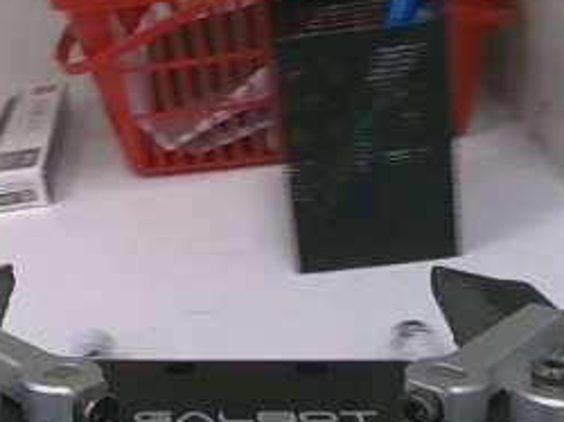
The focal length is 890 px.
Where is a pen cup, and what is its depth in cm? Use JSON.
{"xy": [371, 125], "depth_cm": 36.5}
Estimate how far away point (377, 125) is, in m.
0.365
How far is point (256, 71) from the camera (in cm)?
46.9
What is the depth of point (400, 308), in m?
0.358
